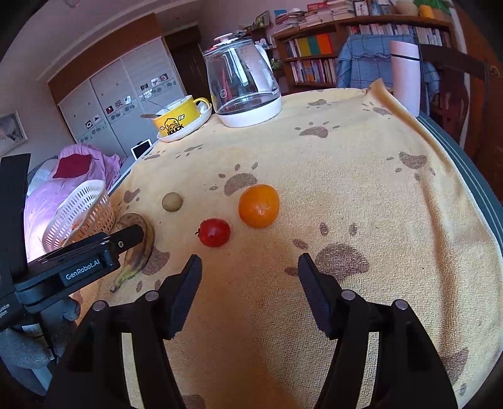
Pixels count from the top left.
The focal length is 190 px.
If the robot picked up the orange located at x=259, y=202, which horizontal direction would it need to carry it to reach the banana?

left

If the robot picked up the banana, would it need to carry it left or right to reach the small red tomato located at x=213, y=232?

right

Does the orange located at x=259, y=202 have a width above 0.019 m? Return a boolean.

true

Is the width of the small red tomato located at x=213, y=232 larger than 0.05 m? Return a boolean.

false

